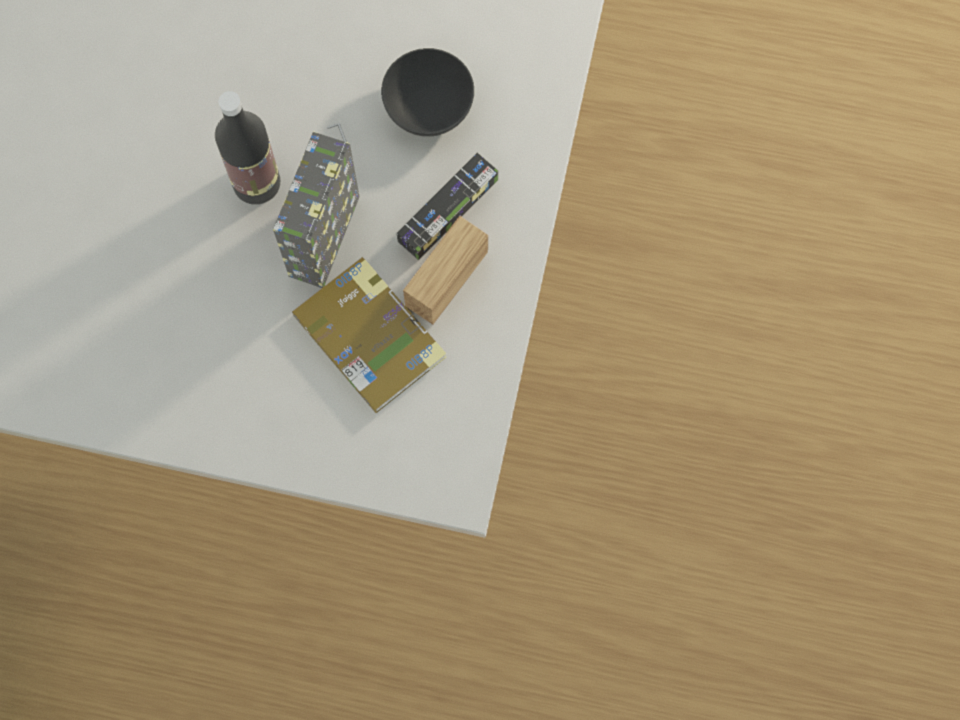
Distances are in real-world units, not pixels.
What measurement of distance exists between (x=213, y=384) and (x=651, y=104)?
143.1cm

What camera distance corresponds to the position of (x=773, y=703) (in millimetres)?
3261

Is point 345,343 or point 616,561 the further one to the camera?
point 616,561

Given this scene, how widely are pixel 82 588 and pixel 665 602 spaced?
1149mm

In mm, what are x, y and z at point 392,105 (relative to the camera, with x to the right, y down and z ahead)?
(-138, -401, 2652)

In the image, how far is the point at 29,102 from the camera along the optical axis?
8.780 ft

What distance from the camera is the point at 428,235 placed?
257.2 cm

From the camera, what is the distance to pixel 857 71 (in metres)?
3.627

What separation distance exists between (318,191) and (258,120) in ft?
0.483

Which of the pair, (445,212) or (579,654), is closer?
(445,212)

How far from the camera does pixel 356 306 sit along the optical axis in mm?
2563

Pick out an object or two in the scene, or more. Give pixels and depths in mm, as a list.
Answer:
- box (447, 206): 2585 mm
- bowl (427, 91): 2678 mm

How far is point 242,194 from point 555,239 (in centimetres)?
106.2

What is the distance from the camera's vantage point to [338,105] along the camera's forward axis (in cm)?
267.6

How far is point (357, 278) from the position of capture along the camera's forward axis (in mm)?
2575

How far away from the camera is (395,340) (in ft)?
8.359

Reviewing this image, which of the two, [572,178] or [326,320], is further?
[572,178]

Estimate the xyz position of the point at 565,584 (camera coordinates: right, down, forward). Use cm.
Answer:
(16.9, 44.3, 332.4)
